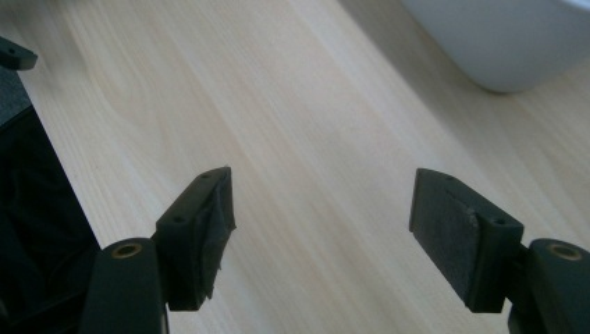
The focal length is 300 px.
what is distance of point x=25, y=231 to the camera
Approximately 10.7 in.
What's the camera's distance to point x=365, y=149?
Roughly 7.2 in.
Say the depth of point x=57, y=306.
Approximately 10.1 in.
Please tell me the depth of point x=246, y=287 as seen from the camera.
Depth: 7.0 in.
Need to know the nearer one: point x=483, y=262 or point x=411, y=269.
Point x=483, y=262, it seems.
